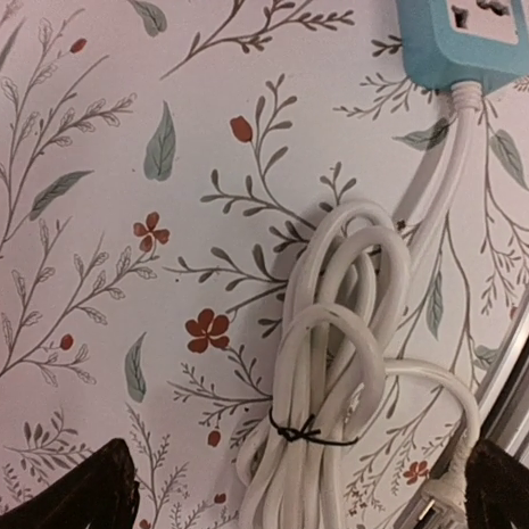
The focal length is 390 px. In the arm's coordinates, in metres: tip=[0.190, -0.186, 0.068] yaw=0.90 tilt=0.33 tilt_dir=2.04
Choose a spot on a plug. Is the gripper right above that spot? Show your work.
Plug: pixel (456, 40)
Where the gripper would land: (281, 395)
Gap right in the image ≈ 0.065 m
Gap up in the image ≈ 0.135 m
Image right, in the arm's axes = (cos(yaw), sin(yaw)) = (cos(0.90), sin(0.90)) = (0.622, 0.783)
Image up, in the arm's axes = (-sin(yaw), cos(yaw)) = (-0.783, 0.622)
Move = gap right × image right + gap up × image up = 0.065 × (0.622, 0.783) + 0.135 × (-0.783, 0.622) = (-0.065, 0.135) m
Target = tip + move = (0.190, -0.186) + (-0.065, 0.135) = (0.125, -0.051) m
Distance to move = √((-0.065)² + 0.135²) = 0.150 m
Lined up (within 0.02 m)? 0.150 ≥ 0.02, so no
